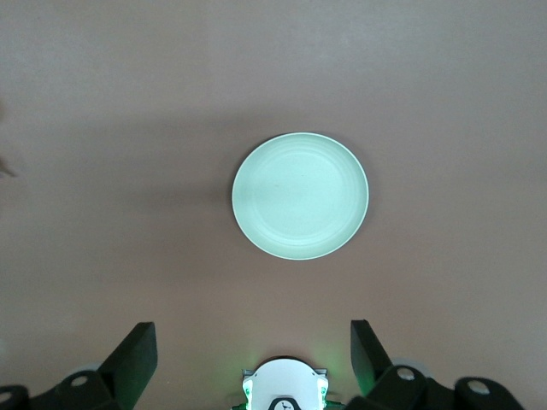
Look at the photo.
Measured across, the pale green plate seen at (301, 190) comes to 22.5cm.
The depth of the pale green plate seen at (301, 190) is 56.2cm.
